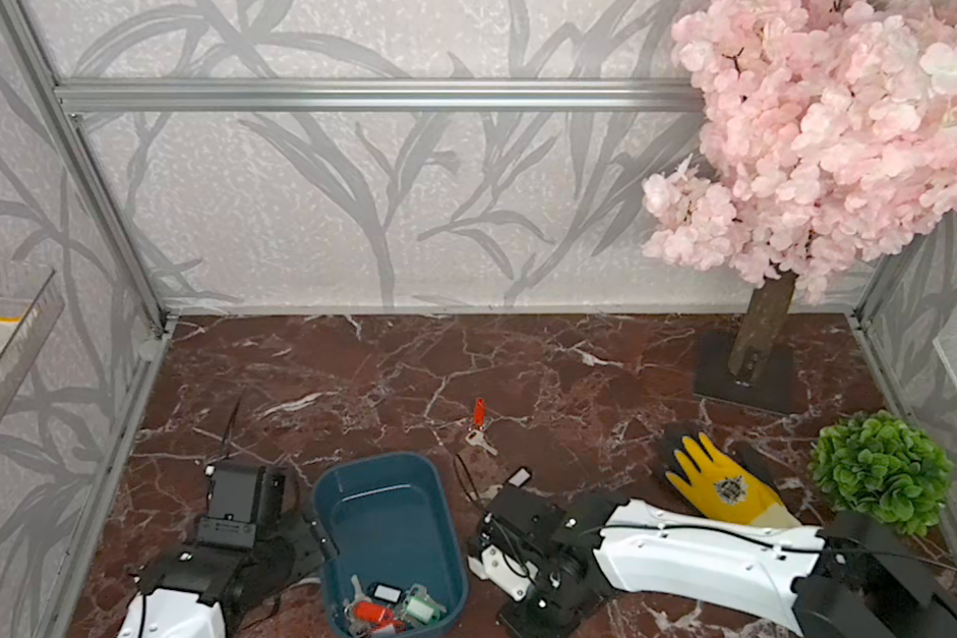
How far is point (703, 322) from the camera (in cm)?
122.4
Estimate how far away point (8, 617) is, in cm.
90.0
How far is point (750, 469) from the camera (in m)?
1.004
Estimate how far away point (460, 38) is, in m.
0.933
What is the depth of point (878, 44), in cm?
61.9
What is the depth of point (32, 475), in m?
0.951
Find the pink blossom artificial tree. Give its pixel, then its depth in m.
(851, 85), 0.629 m
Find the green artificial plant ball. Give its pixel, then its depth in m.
(884, 462), 0.877 m
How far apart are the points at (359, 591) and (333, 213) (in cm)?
55.6
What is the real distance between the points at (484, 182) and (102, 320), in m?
0.609
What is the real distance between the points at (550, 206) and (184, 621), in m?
0.794
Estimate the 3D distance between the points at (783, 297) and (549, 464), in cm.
39.1
